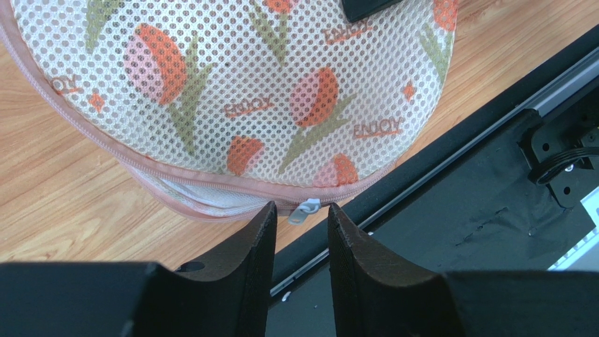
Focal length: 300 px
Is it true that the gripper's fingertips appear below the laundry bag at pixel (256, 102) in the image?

yes

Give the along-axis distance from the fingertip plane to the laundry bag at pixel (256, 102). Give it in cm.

2.6

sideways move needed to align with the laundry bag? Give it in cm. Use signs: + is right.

-2.0

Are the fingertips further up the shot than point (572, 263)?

yes

